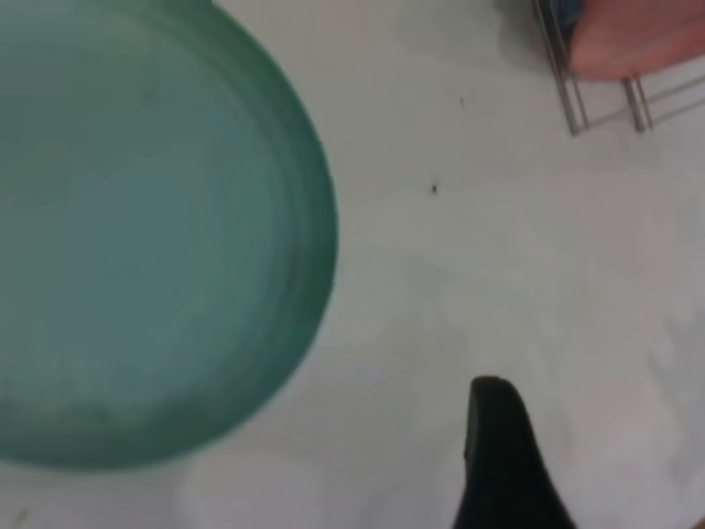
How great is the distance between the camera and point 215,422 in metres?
0.28

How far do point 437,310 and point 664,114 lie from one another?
0.29m

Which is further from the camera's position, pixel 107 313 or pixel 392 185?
pixel 392 185

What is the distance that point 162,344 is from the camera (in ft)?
0.91

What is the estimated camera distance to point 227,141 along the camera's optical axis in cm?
30.8

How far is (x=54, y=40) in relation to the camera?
0.885ft

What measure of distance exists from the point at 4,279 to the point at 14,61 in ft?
0.28

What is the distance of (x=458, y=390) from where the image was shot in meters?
0.37

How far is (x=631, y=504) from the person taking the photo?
442 millimetres

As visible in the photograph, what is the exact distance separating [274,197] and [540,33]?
9.73 inches

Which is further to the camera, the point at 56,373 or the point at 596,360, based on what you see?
the point at 596,360

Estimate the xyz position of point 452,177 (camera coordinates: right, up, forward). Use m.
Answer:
(0.053, 0.055, 0.390)

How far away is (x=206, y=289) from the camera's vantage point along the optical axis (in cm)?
29.2

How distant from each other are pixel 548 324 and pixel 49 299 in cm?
28.4

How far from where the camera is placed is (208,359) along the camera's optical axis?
0.29 m

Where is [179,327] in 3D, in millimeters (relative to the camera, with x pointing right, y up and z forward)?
(-76, -23, 282)

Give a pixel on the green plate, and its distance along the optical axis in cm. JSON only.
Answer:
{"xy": [143, 222], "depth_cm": 28.1}

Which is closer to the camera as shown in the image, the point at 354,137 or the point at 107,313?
the point at 107,313
